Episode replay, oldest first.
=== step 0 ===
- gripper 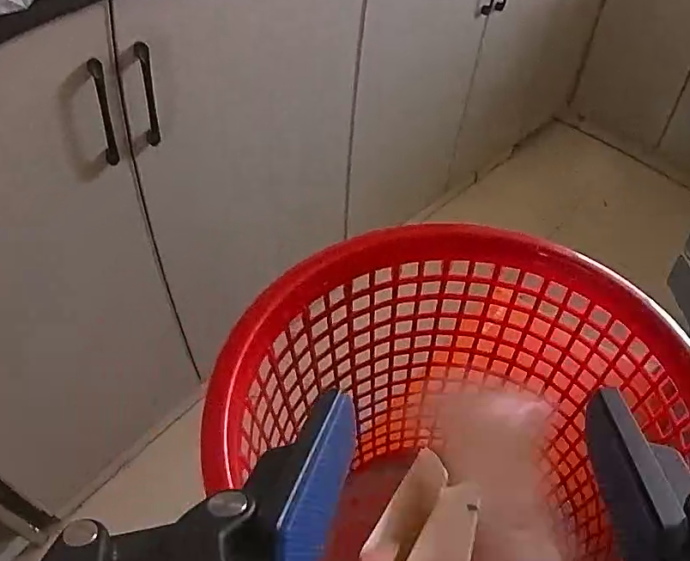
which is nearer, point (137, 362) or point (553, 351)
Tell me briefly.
Point (553, 351), by the look of it.

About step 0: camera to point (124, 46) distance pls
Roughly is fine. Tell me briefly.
About 48cm.

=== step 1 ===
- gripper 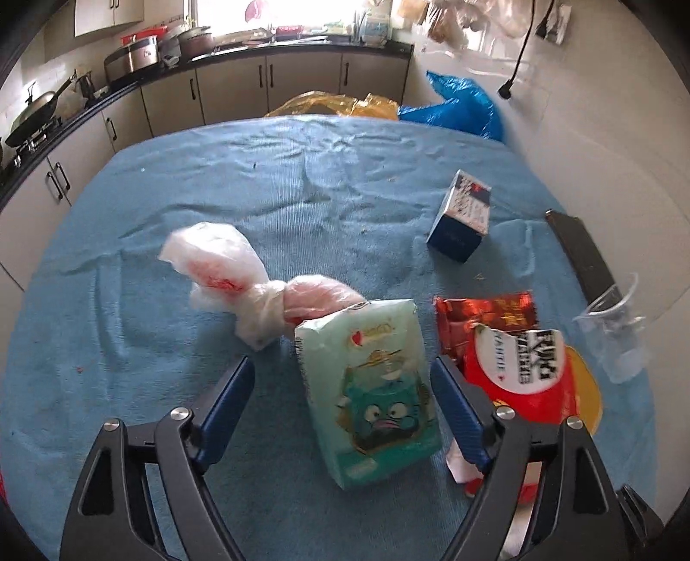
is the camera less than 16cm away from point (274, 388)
yep

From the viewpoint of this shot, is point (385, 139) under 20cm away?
nope

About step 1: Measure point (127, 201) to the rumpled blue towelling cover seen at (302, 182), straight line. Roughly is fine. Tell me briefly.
The distance is about 20cm.

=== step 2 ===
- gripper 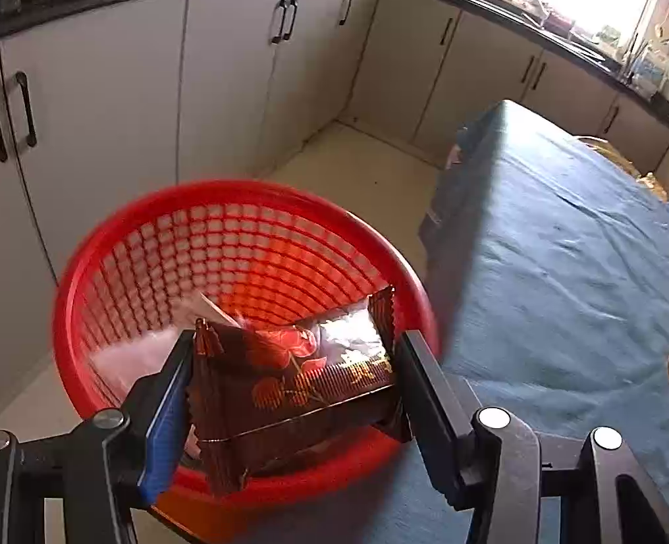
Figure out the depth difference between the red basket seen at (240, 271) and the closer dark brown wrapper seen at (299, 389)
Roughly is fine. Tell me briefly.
Depth difference is 20cm.

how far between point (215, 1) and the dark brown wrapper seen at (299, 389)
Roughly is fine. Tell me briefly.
The distance is about 84cm.

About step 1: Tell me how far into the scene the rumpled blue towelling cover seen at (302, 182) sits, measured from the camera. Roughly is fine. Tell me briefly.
Roughly 23cm.

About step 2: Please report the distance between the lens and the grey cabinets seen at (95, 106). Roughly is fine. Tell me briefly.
About 56cm.

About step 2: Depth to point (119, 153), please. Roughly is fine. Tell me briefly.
About 69cm from the camera.

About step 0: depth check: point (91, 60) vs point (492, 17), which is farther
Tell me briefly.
It would be point (492, 17).

